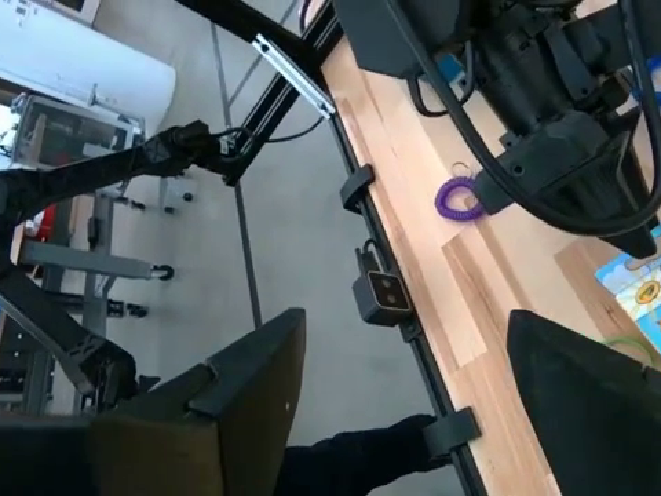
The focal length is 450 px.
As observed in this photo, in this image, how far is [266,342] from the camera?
0.086 m

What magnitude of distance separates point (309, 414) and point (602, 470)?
193.0 centimetres

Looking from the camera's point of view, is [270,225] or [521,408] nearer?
[521,408]

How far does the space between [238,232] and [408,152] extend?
2378mm

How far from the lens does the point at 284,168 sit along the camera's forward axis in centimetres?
251.0

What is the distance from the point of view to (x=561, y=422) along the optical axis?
78 mm

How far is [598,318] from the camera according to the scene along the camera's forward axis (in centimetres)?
30.3

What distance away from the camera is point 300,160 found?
2.394m

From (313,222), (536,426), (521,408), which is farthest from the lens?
(313,222)

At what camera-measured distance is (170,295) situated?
11.232ft

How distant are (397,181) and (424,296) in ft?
0.467

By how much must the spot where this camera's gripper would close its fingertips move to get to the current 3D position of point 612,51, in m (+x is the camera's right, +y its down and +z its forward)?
(0.120, -0.116, 0.101)

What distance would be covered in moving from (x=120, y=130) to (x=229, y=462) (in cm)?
380.3

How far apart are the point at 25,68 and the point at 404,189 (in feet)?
12.394

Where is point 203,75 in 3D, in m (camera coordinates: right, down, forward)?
(-1.028, -1.406, 3.718)

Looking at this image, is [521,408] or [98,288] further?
[98,288]

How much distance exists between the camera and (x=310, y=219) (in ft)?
7.215

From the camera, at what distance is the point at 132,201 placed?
432.1 centimetres

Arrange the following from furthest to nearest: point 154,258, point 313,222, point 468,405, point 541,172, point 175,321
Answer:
point 154,258, point 175,321, point 313,222, point 468,405, point 541,172

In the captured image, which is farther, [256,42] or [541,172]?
[256,42]

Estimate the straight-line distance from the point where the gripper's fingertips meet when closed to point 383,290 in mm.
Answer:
322

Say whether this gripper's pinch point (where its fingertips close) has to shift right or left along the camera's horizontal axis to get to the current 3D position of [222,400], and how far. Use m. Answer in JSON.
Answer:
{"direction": "left", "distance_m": 0.034}

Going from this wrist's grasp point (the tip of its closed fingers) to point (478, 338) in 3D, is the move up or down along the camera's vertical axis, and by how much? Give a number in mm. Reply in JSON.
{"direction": "down", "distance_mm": 59}

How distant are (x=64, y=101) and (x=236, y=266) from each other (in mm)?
1945

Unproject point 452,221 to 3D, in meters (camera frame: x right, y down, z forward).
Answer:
(0.119, -0.026, 0.427)

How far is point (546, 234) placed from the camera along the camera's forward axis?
1.142 feet

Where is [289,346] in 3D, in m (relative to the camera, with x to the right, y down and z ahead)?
(-0.008, 0.020, 0.090)
